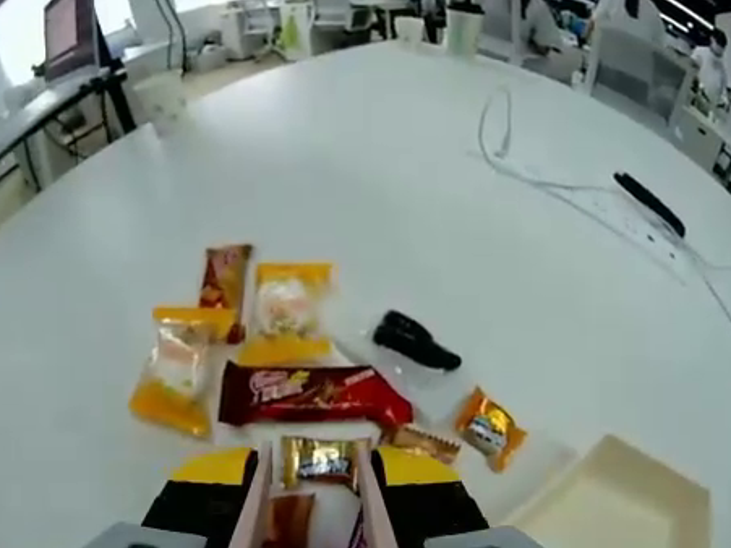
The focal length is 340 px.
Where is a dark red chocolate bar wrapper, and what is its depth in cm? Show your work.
Location: (326, 393)
Endpoints: (315, 420), (317, 368)
Size in pixels = sqrt((317 - 315)**2 + (420 - 368)**2) = 52 px
Actual size ~ 2.6 cm
Distance = focal length * actual size / size in pixels = 340 * 2.6 / 52 = 17.0 cm
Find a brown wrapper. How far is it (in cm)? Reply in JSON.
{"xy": [224, 261], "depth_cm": 22.6}
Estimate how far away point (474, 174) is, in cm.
29.3
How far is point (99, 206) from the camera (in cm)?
32.2
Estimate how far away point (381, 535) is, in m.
0.062
